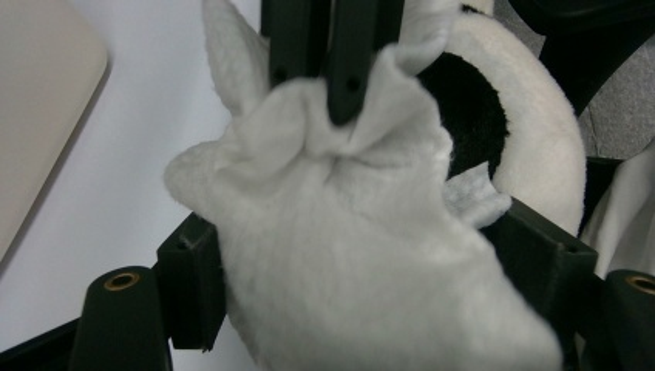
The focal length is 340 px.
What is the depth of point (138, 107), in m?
0.276
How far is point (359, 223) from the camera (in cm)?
6.6
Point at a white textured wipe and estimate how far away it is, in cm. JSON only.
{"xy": [369, 286], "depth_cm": 6.3}
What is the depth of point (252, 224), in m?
0.071
